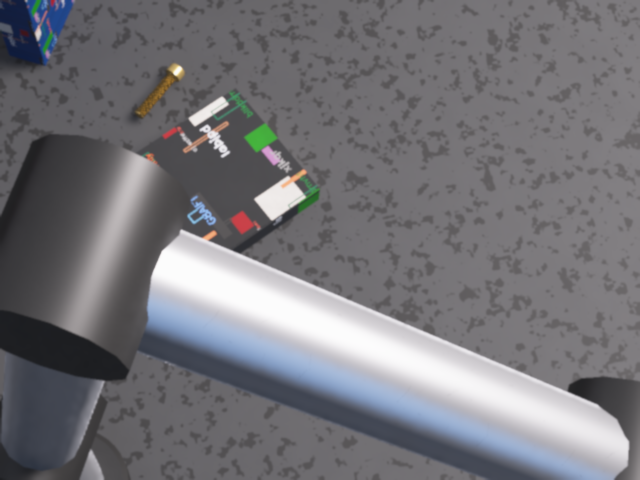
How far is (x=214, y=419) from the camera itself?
3.573ft

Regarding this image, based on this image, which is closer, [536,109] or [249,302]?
[249,302]

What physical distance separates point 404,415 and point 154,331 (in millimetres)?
123

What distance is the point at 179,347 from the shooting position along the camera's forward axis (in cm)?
52.8

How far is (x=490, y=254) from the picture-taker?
1.155 meters

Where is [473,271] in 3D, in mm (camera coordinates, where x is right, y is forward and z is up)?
(134, 1149, -27)

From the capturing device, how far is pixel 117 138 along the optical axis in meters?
1.183

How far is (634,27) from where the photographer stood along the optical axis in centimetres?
125.0

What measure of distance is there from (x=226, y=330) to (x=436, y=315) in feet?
2.026

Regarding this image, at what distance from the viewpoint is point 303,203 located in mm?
1150

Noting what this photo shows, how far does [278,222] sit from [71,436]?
41.8cm

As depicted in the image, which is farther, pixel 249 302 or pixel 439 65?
pixel 439 65

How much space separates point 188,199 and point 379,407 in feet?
0.409

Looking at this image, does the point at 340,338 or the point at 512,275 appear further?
the point at 512,275

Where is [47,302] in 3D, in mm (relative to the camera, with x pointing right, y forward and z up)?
(-100, 483, -23)

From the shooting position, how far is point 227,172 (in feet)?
3.771

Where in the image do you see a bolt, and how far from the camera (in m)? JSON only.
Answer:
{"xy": [160, 89], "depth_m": 1.190}

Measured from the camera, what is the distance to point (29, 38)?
3.828 feet
